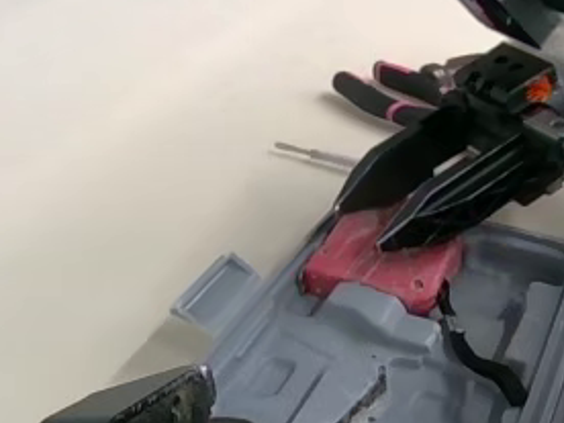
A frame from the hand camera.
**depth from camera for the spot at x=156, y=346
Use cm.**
The spot at x=156, y=346 sits about 33.5 centimetres away.

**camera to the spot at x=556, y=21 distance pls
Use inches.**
I'd say 12.8 inches.

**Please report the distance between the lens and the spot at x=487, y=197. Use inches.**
The camera is 13.3 inches from the spot at x=487, y=197.

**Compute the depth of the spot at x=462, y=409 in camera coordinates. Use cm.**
Looks like 27.3 centimetres.

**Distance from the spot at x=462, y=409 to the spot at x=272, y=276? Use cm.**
Just about 10.1 centimetres.

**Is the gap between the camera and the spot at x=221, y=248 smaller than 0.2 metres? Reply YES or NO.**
NO.

